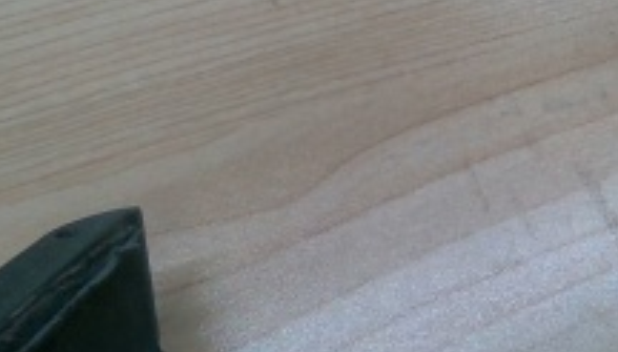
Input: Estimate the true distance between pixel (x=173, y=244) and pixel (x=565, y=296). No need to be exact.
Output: 7 cm
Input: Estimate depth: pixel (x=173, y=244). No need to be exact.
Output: 11 cm
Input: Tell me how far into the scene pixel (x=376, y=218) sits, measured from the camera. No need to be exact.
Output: 11 cm
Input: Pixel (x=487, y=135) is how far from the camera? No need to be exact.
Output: 11 cm
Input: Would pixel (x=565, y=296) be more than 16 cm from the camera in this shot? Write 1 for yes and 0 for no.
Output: 0
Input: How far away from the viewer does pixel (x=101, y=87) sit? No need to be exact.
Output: 13 cm
